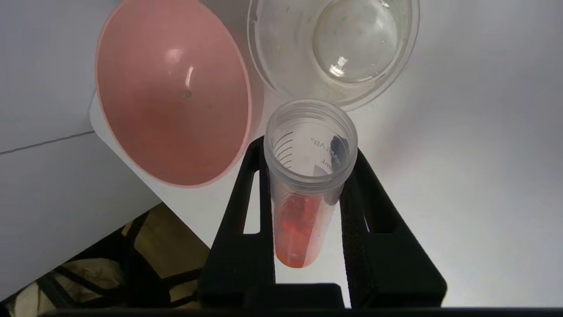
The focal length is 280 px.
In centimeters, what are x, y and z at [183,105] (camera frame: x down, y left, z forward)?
(-5.2, 9.6, 28.7)

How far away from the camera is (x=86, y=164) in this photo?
0.432 metres

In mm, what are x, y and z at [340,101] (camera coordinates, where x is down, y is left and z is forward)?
(-47, -53, 244)

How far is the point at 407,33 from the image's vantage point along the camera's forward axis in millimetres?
210

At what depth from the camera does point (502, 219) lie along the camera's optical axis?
22.3 cm

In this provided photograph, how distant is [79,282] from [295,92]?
876 millimetres

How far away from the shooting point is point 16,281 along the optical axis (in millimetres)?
504

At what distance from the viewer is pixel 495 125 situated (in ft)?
0.678

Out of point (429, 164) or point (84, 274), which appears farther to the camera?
point (84, 274)

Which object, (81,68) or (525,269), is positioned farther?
(81,68)

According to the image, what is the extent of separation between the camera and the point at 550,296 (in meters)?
0.226

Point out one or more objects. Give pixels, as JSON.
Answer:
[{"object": "round glass beaker", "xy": [334, 49]}]

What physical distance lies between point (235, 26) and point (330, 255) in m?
0.244

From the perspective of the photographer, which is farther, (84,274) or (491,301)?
(84,274)

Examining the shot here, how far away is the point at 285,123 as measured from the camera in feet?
0.388

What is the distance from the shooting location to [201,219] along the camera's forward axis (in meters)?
0.353

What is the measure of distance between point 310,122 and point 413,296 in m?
0.074

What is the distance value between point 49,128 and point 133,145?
0.515 feet
